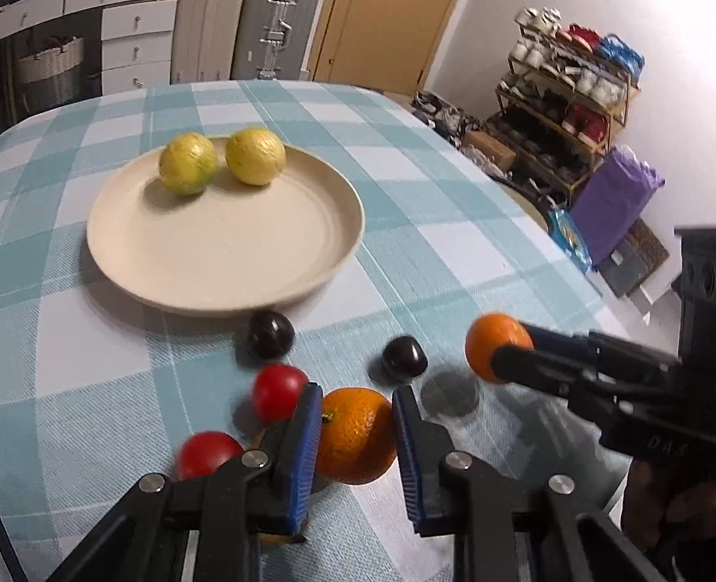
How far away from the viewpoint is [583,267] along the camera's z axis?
2.839 feet

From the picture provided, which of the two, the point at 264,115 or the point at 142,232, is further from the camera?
the point at 264,115

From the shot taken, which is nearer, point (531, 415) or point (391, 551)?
point (391, 551)

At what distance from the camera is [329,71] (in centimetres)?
202.5

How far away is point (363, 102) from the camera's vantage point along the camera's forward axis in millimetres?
517

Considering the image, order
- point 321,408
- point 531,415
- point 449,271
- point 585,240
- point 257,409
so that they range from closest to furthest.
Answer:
point 321,408, point 257,409, point 531,415, point 449,271, point 585,240

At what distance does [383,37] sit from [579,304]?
243.7cm

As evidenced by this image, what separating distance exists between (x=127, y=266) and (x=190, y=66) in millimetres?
1596

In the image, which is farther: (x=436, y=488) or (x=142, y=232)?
(x=142, y=232)

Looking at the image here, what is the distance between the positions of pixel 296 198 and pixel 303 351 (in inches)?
5.52

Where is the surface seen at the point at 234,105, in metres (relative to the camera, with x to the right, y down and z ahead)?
(-0.167, -0.254, 0.396)

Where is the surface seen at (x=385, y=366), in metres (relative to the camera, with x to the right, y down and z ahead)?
(0.015, 0.041, 0.183)

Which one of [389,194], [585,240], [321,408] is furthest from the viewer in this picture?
[585,240]

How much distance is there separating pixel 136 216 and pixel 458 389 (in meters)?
0.26

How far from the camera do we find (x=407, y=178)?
0.36 meters

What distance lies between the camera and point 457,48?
204.1 centimetres

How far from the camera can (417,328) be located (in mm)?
222

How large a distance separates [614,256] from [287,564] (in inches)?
69.93

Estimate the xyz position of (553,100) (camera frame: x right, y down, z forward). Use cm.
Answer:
(100.6, -99.9, 136.6)

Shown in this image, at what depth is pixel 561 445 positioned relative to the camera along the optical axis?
0.19 metres

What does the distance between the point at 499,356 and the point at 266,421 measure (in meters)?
0.11

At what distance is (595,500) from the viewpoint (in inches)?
6.42

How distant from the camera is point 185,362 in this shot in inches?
6.39
